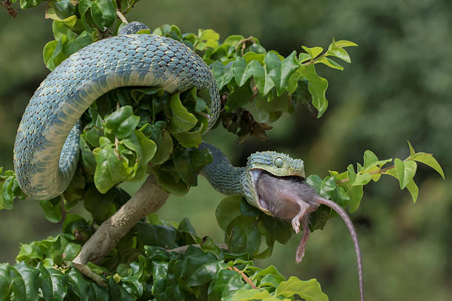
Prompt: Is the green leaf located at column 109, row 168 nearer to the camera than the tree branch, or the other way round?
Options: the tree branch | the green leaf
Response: the green leaf

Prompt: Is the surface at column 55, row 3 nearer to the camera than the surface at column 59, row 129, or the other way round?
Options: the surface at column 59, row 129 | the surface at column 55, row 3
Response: the surface at column 59, row 129

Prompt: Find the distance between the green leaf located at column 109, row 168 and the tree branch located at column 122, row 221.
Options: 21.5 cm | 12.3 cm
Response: 12.3 cm

